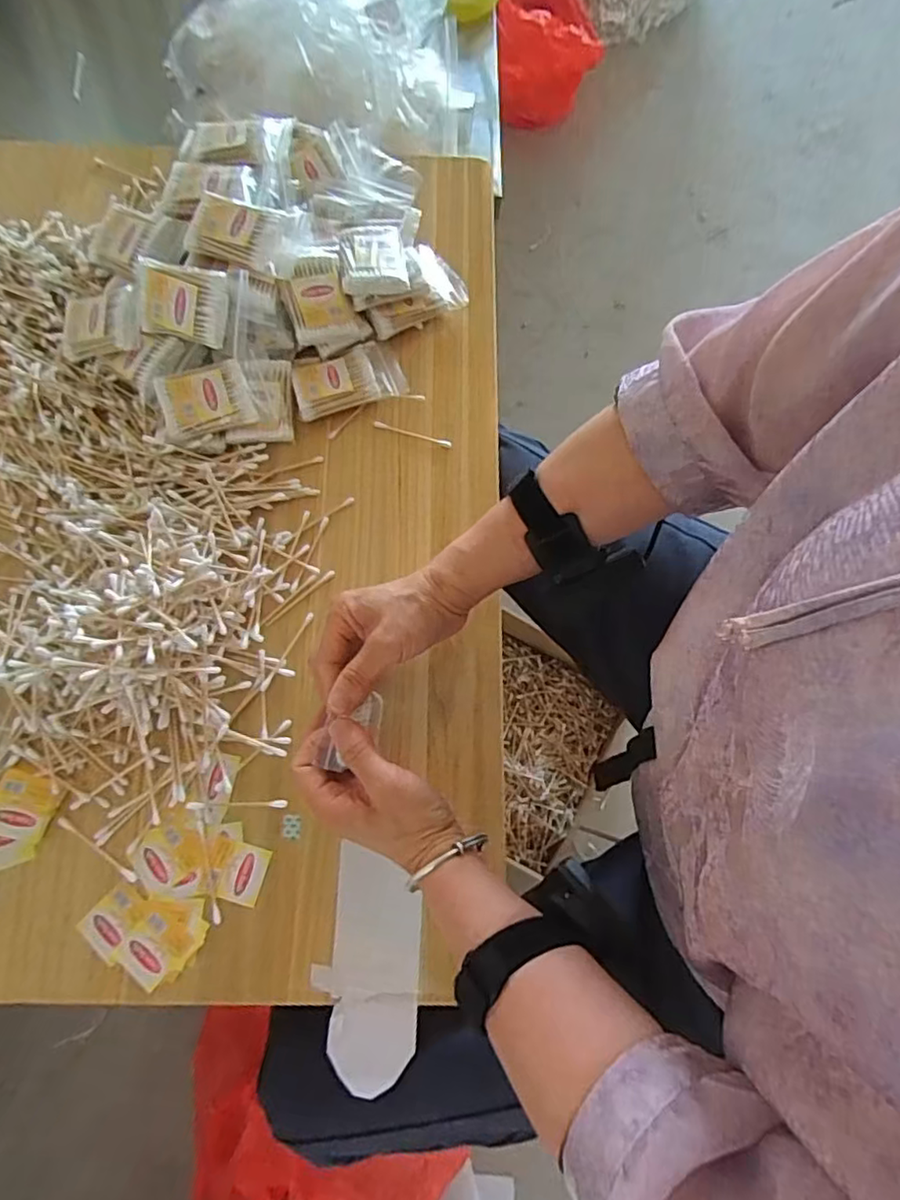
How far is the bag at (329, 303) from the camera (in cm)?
54.2
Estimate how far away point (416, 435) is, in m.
0.549
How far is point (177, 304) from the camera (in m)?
0.507
